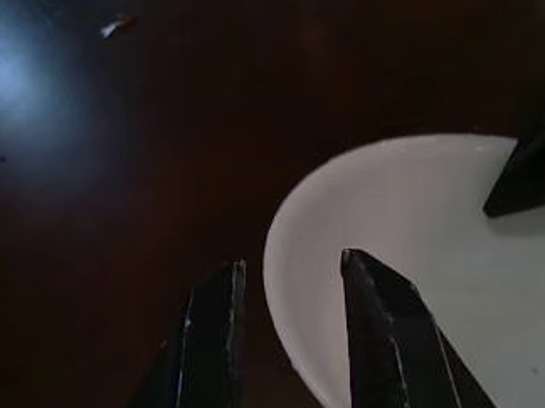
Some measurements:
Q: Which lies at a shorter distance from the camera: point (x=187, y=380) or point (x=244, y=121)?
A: point (x=187, y=380)
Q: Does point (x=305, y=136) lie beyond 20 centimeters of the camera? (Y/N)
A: Y.
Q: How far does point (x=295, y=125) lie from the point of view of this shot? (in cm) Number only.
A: 35
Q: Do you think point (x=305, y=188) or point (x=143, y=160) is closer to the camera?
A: point (x=305, y=188)
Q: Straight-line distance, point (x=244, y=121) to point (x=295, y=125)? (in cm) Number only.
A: 3
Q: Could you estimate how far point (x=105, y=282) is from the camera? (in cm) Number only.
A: 31
